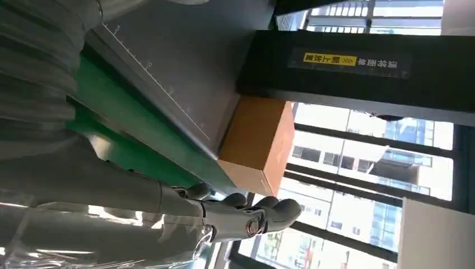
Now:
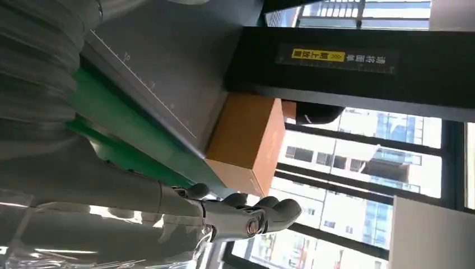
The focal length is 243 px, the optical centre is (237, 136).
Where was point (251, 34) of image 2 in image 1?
[263, 38]
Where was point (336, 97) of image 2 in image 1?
[347, 101]
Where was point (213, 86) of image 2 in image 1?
[226, 89]
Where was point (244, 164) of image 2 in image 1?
[255, 165]
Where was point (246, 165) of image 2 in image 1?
[257, 166]
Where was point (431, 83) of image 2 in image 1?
[443, 88]
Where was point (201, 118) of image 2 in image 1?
[215, 120]
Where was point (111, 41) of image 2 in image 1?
[136, 50]
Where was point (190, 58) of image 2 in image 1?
[206, 63]
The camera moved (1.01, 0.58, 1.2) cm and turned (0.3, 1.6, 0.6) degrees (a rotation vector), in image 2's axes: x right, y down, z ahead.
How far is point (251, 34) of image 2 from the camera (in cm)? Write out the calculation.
In image 1: (263, 38)
Lens distortion: small
Corrected for the turn = (263, 38) rotated by (-0.3, -1.6, -0.6) degrees = (255, 39)
Disparity in y = 39 - 34 = 5 px, too small to triangulate
Estimated depth ≈ 52.6 cm
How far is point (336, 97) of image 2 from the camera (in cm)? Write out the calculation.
In image 1: (347, 101)
Lens distortion: small
Corrected for the turn = (347, 101) rotated by (-0.3, -1.6, -0.6) degrees = (338, 102)
Disparity in y = 102 - 97 = 5 px, too small to triangulate
Estimated depth ≈ 43.7 cm
